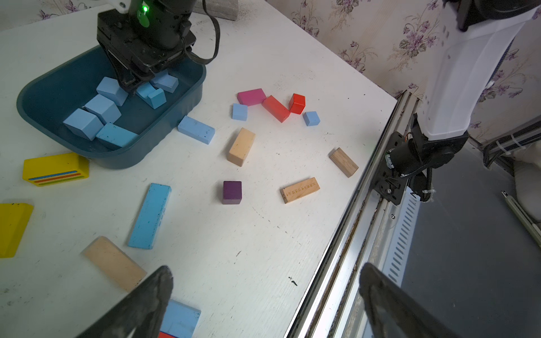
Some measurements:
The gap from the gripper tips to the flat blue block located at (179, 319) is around 21.9 centimetres.
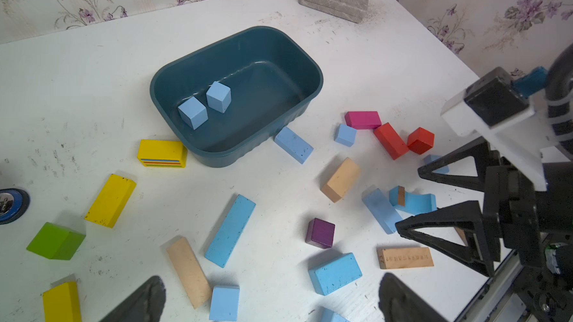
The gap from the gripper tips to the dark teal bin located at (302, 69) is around 35.7 centimetres.
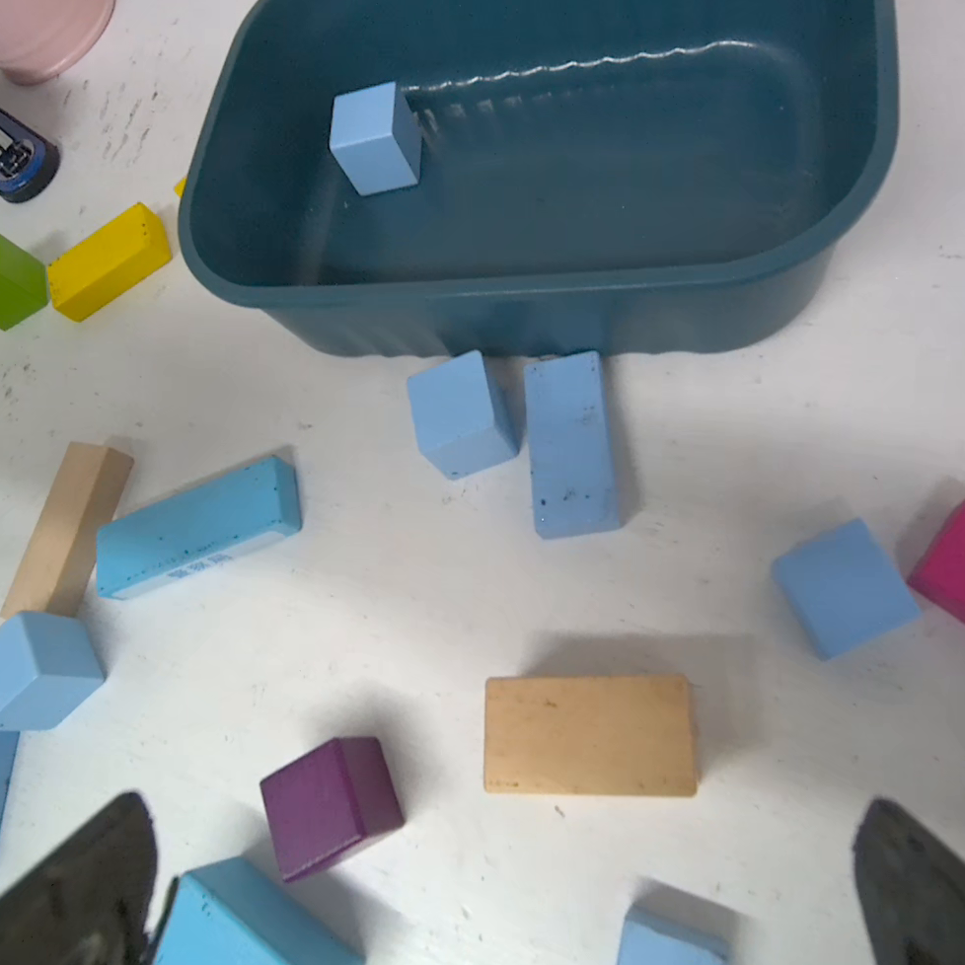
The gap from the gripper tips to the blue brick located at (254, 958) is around 15.3 centimetres.
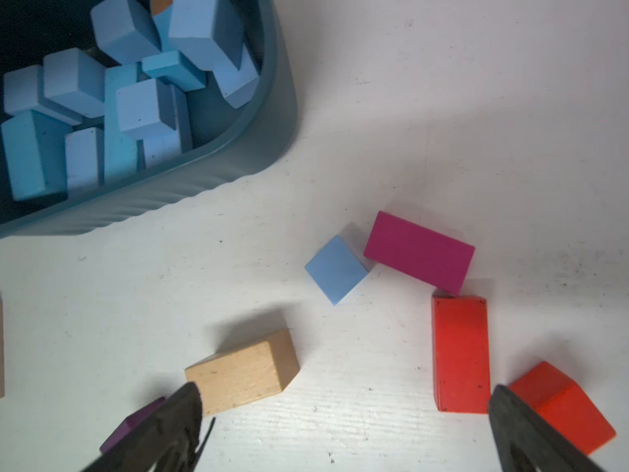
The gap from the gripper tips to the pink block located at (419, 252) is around 9.4 centimetres.
